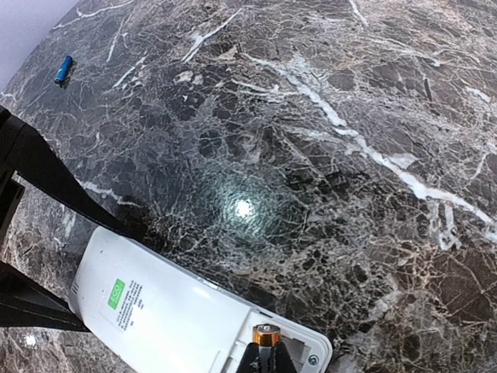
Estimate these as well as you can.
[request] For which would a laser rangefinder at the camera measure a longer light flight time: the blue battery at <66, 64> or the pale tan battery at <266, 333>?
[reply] the blue battery
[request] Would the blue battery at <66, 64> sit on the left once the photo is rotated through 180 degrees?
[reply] no
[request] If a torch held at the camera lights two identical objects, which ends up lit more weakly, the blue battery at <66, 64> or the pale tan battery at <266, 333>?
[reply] the blue battery
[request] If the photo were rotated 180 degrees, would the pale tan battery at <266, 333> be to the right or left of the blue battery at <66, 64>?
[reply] left
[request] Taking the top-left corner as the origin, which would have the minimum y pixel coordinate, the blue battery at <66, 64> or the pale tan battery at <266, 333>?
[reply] the blue battery
